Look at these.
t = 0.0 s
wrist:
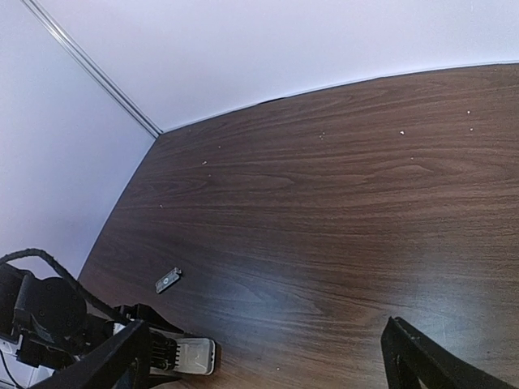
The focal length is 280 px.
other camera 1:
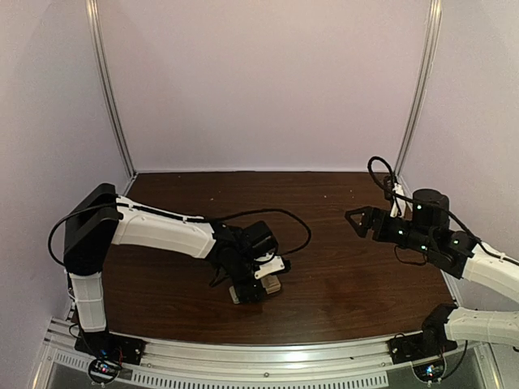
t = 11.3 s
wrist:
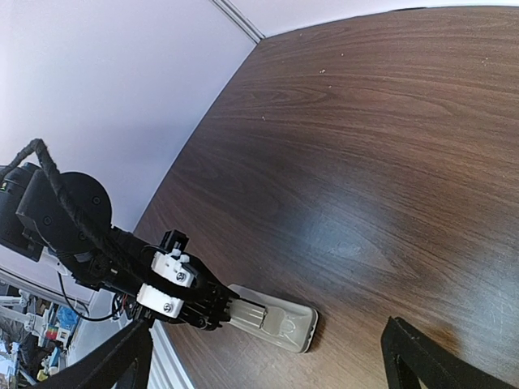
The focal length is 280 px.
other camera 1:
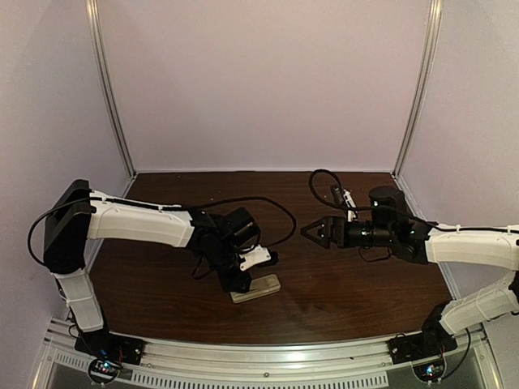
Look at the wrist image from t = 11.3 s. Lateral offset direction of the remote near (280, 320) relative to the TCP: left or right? Right
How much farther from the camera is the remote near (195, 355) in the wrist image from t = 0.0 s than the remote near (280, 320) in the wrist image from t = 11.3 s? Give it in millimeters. 46 millimeters
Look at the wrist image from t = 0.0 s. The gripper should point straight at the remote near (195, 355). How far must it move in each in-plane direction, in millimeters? Left by 90 millimeters; down by 226 millimeters
